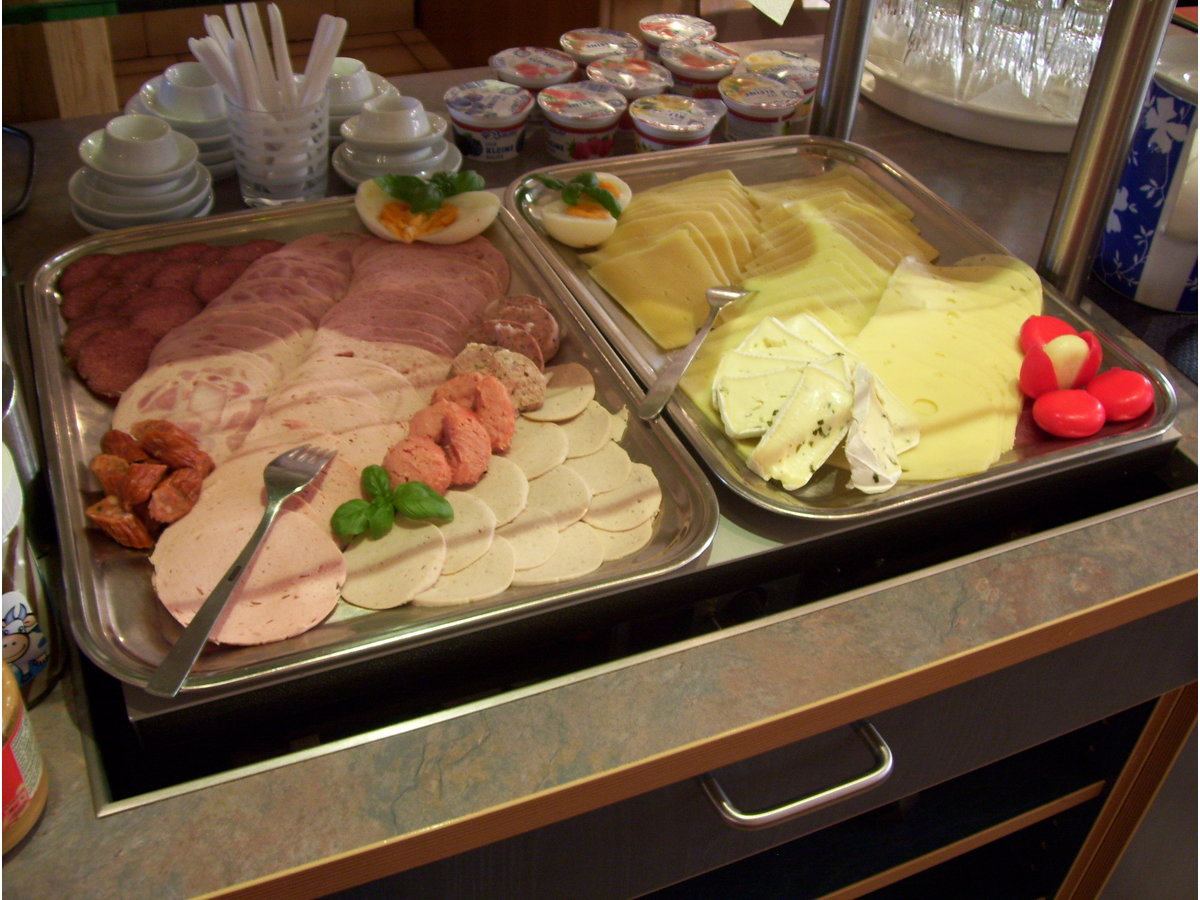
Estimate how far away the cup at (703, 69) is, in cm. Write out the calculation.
Edge pixels: (658, 57), (739, 57)
Physical span ~ 7.3 cm
Span in the image = 739 - 658 = 81 px
Focal length ~ 1250 px
Distance from the camera = focal length * physical span / span in the image = 1250 * 7.3 / 81 = 112.7 cm
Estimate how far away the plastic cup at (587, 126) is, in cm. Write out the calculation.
Edge pixels: (537, 103), (627, 103)
Physical span ~ 7.4 cm
Span in the image = 627 - 537 = 90 px
Distance from the camera = focal length * physical span / span in the image = 1250 * 7.4 / 90 = 102.8 cm
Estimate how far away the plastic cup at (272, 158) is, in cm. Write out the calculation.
Edge pixels: (227, 101), (324, 196)
Physical span ~ 10.0 cm
Span in the image = sqrt((324 - 227)**2 + (196 - 101)**2) = 136 px
Distance from the camera = focal length * physical span / span in the image = 1250 * 10.0 / 136 = 91.9 cm
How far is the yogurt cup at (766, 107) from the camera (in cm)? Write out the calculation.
Edge pixels: (720, 96), (804, 96)
Physical span ~ 7.2 cm
Span in the image = 804 - 720 = 84 px
Distance from the camera = focal length * physical span / span in the image = 1250 * 7.2 / 84 = 107.1 cm
